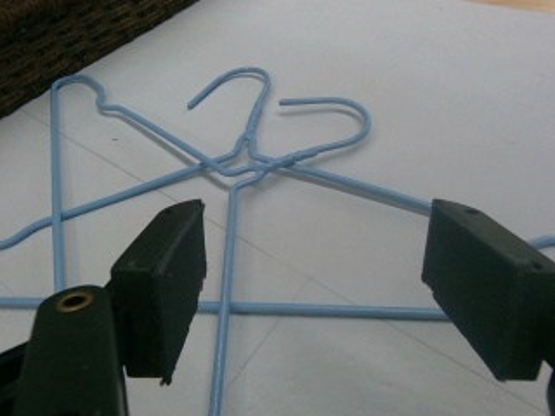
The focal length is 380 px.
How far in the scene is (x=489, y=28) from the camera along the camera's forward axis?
293 millimetres

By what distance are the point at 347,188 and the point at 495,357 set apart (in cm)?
14.3

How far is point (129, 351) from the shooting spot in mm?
73

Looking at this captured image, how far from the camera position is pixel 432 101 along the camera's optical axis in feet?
0.81

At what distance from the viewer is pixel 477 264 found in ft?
0.26

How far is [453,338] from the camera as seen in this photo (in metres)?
0.15

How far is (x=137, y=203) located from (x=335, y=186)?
0.12 metres

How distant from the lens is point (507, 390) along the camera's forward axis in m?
0.14

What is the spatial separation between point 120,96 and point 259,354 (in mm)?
238

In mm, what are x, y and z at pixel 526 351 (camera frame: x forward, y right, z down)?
(71, 48, 28)

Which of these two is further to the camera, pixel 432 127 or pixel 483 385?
pixel 432 127

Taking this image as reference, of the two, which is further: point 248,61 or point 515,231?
point 248,61

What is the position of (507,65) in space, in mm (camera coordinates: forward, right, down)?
(262, 162, -101)

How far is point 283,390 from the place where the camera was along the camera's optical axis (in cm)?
15.0

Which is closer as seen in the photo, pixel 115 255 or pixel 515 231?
pixel 515 231

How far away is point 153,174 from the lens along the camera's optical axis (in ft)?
0.79

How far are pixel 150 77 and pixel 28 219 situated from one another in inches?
5.90

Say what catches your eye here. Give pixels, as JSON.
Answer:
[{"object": "crossed hangers", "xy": [248, 160]}]
